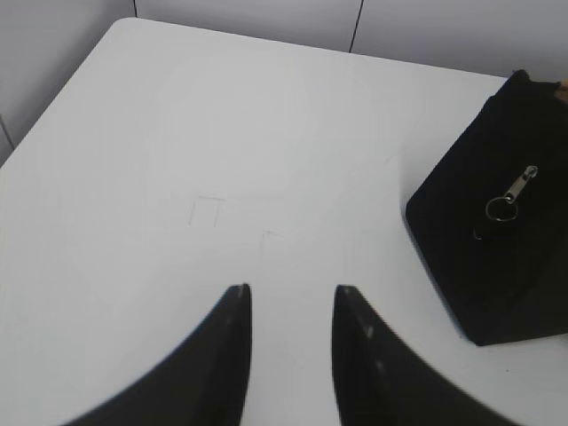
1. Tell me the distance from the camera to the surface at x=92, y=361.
35.1 centimetres
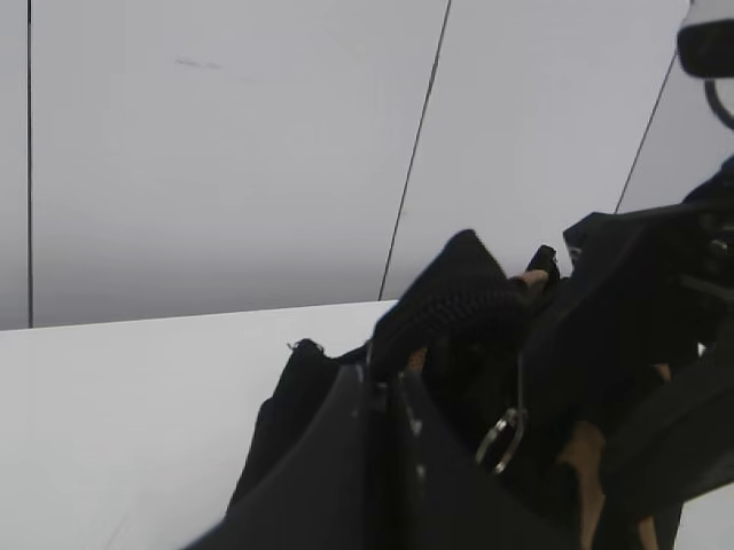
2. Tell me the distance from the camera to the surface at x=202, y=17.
52.0 centimetres
